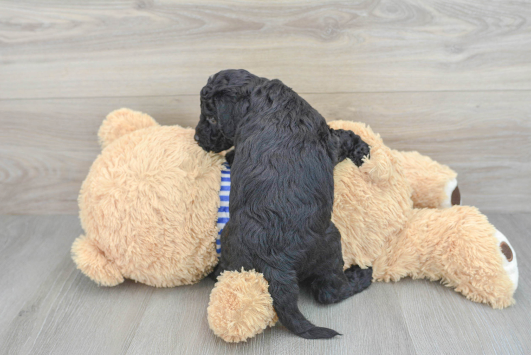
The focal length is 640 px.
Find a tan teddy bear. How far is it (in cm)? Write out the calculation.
Pixel: (185, 203)
Endpoints: (81, 206), (507, 242)
Apparent span = sqrt((507 - 81)^2 + (242 - 206)^2) = 428 px
Physical span ≈ 66.7 cm
Distance from the camera = focal length * physical span / apparent span = 640 * 66.7 / 428 = 99.7 cm
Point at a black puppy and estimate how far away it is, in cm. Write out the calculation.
Pixel: (279, 191)
Endpoints: (243, 70), (323, 336)
Apparent span = sqrt((323 - 243)^2 + (336 - 70)^2) = 278 px
Physical span ≈ 39.2 cm
Distance from the camera = focal length * physical span / apparent span = 640 * 39.2 / 278 = 90.2 cm
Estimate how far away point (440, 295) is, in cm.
98.8
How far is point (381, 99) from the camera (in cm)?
113.0
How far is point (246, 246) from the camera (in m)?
0.883
